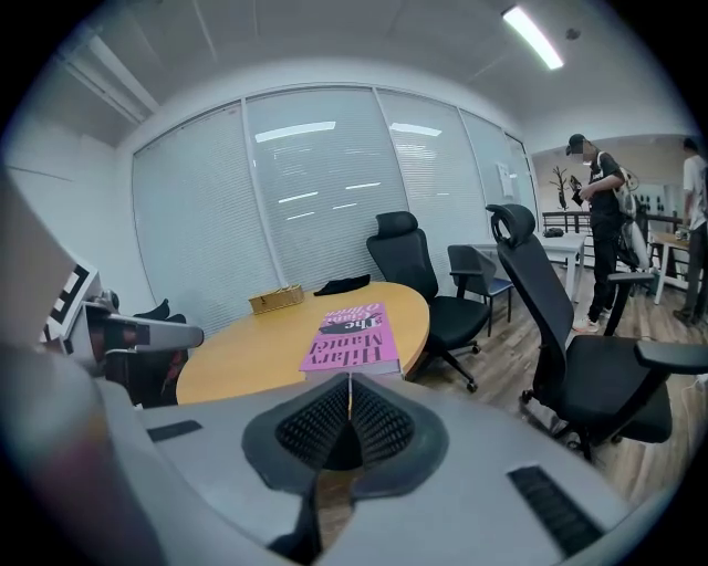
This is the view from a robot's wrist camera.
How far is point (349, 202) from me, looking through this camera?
Roughly 1.097 meters from the viewpoint.

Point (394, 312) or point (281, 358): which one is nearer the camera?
Point (281, 358) is in front.

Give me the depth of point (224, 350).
Point (224, 350) sits about 0.496 meters away.

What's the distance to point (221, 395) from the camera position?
0.280 meters from the camera.

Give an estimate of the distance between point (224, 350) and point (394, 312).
About 0.619 meters apart.

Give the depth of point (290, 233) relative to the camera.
Point (290, 233) sits about 1.033 meters away.

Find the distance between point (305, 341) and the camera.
I'd estimate 0.467 meters.

